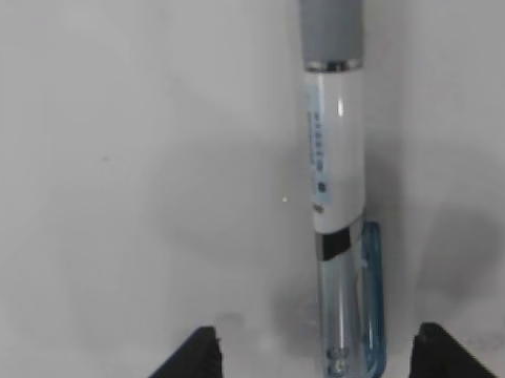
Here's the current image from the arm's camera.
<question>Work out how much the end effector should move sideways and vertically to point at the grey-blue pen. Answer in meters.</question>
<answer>0.004m right; 0.065m up</answer>
